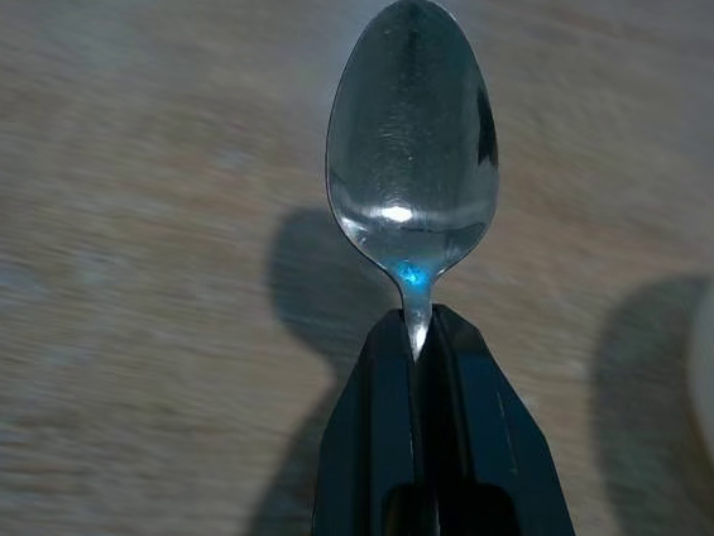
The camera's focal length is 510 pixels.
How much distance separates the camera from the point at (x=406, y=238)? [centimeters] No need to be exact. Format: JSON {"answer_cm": 11}
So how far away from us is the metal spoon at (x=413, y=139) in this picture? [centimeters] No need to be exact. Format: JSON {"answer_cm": 12}
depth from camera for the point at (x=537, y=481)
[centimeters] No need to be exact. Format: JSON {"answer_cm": 7}
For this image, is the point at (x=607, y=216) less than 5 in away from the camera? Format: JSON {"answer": false}
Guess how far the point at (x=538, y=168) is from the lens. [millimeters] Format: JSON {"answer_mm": 209}
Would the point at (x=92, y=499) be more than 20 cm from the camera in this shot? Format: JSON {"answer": false}
